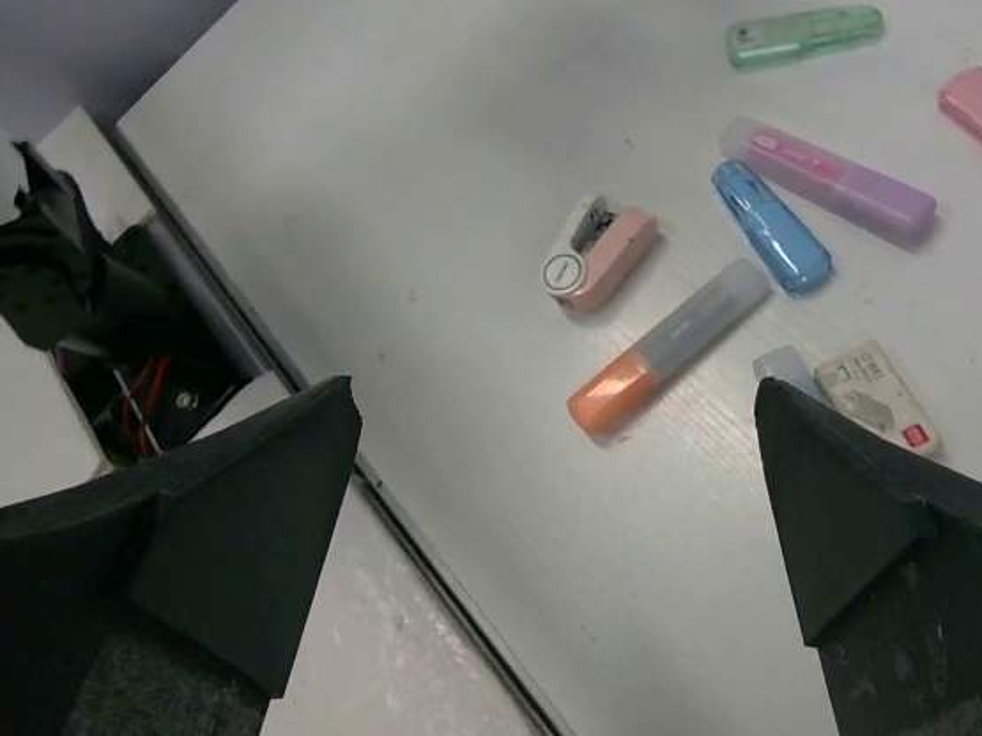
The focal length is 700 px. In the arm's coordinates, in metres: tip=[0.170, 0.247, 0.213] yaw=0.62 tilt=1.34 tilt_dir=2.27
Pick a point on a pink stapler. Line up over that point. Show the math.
Pink stapler: at (598, 248)
Going straight down, the gripper lands at: (722, 528)
Offset right in the picture ≈ -0.048 m
Offset up in the picture ≈ 0.140 m
Picture right, in the arm's axes = (cos(yaw), sin(yaw)) = (cos(0.62), sin(0.62)) = (0.814, 0.581)
Picture up, in the arm's axes = (-sin(yaw), cos(yaw)) = (-0.581, 0.814)
Move = offset right × picture right + offset up × picture up = -0.048 × (0.814, 0.581) + 0.140 × (-0.581, 0.814) = (-0.120, 0.086) m
Goal = tip + move = (0.170, 0.247) + (-0.120, 0.086) = (0.050, 0.333) m
Length of the move = √((-0.120)² + 0.086²) = 0.148 m
Lined up to begin with (within 0.02 m)? 0.148 ≥ 0.02, so no
